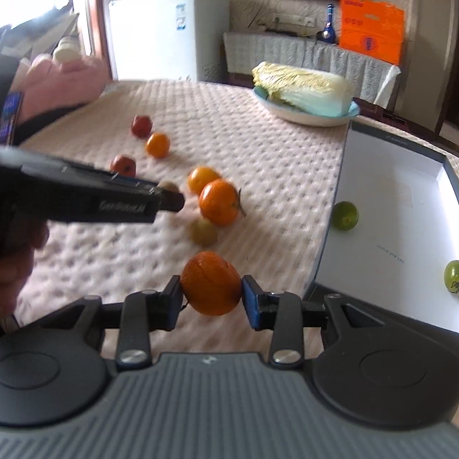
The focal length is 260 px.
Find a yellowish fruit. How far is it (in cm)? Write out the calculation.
Pixel: (203, 231)
Edge pixels: (190, 223), (215, 242)
Span in pixels = √((215 − 190)² + (242 − 223)²) = 31 px
Real span ≈ 2.8 cm
Distance = focal length × real span / span in pixels = 260 × 2.8 / 31 = 23.5 cm
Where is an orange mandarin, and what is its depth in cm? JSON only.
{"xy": [211, 283], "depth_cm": 11.5}
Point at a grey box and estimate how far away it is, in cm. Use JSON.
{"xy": [327, 244], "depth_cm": 22.4}
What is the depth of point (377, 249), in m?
0.219
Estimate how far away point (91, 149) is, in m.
0.384
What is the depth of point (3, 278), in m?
0.129
